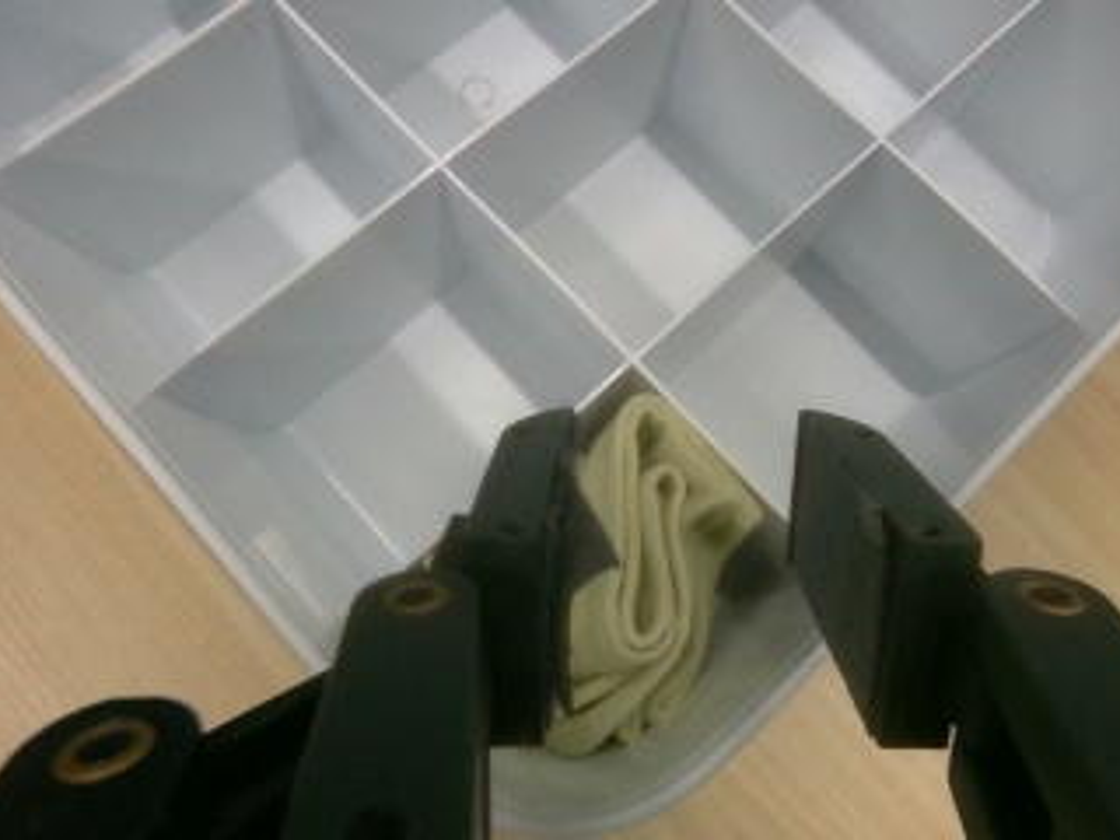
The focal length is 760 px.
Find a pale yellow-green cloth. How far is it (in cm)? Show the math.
Pixel: (673, 505)
Edge pixels: (642, 728), (678, 419)
Size in the image = sqrt((678 - 642)^2 + (728 - 419)^2) = 311 px
True size: about 6.1 cm
Distance = focal length * true size / size in the image = 760 * 6.1 / 311 = 14.9 cm
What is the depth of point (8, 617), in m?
0.193
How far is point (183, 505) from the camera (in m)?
0.124
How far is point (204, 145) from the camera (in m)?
0.196
